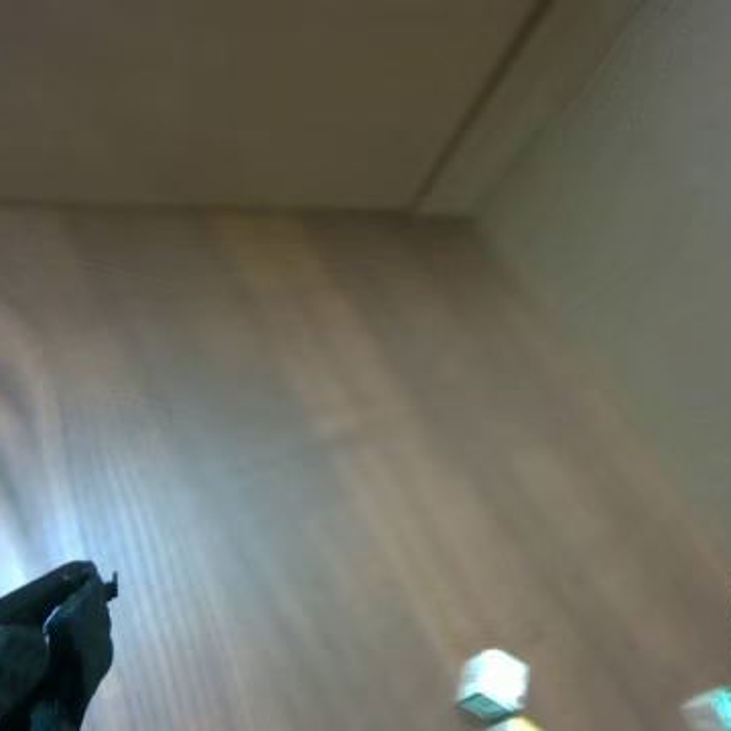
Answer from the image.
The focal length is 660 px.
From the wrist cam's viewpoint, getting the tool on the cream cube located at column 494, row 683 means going down.
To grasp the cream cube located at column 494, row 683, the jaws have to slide right.
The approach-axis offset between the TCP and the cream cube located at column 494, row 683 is 0.223 m.
